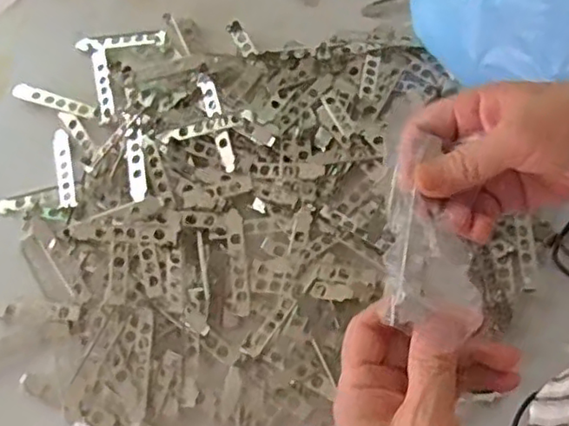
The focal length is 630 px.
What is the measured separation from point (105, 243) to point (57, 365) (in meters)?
0.14

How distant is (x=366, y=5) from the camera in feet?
2.62

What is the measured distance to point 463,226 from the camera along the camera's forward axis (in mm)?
350

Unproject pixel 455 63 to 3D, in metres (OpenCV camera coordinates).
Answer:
(0.190, -0.165, 0.688)

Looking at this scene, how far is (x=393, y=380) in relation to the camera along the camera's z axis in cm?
34.0

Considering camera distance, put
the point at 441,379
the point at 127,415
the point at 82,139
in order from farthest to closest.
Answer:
the point at 82,139, the point at 127,415, the point at 441,379

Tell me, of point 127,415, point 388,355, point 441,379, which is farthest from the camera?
point 127,415

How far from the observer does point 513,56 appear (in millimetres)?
603

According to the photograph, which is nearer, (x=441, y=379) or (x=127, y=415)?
(x=441, y=379)

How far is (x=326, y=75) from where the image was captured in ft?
2.45

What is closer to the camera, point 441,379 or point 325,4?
point 441,379

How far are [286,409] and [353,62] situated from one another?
41.4cm

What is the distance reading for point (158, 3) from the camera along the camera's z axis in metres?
0.85

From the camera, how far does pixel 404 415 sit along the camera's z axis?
0.31 m

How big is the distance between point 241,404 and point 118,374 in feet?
0.44

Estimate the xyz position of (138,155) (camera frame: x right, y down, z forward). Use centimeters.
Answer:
(-16.3, -6.4, 72.0)

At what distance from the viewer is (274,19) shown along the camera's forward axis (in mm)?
826

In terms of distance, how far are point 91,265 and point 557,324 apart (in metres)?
0.51

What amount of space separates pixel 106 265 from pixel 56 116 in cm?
21.7

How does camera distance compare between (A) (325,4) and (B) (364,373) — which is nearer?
(B) (364,373)

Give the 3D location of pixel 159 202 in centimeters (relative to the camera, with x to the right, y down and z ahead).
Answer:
(-13.4, -1.1, 68.8)

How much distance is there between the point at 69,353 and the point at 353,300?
1.010ft

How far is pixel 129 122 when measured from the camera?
0.74m
